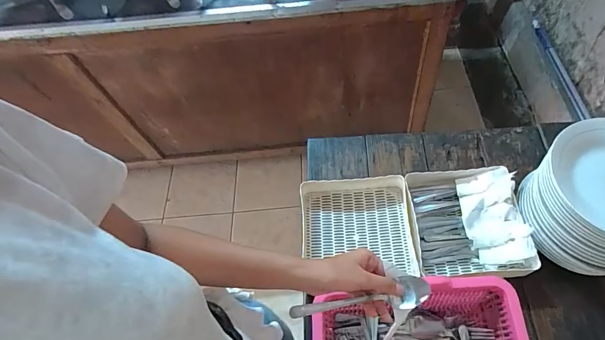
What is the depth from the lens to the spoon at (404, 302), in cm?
43.8
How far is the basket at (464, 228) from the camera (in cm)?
68.1
